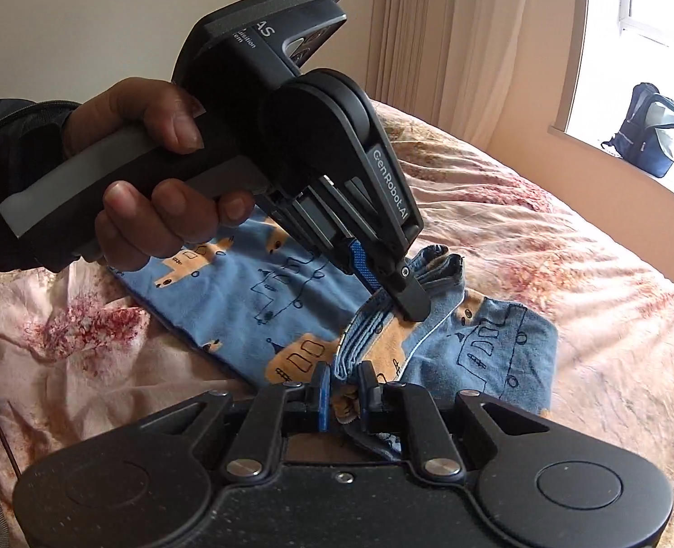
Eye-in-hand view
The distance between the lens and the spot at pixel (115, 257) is 13 centimetres.
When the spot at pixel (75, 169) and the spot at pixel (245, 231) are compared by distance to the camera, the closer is the spot at pixel (75, 169).
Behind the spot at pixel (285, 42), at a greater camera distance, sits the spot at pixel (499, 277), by 19 centimetres.
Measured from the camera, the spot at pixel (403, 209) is 13 centimetres away.
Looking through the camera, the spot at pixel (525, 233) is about 37 centimetres away.
